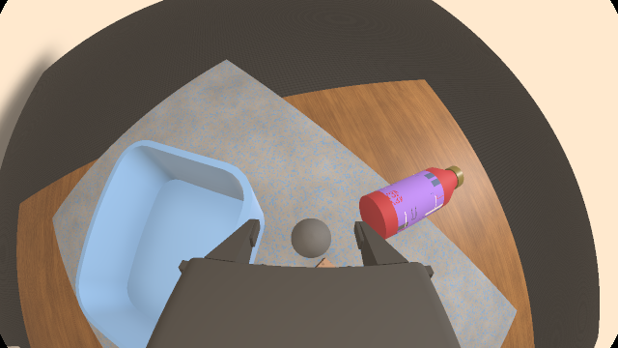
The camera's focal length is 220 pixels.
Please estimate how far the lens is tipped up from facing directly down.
25 degrees.
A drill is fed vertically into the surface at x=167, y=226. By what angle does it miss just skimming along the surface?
90 degrees.
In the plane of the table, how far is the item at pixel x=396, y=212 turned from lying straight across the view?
22 degrees.
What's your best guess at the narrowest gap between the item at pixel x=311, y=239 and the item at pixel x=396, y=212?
4cm.
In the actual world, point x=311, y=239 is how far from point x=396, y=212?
8cm.
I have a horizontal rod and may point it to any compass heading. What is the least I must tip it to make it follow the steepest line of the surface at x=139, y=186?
90 degrees.
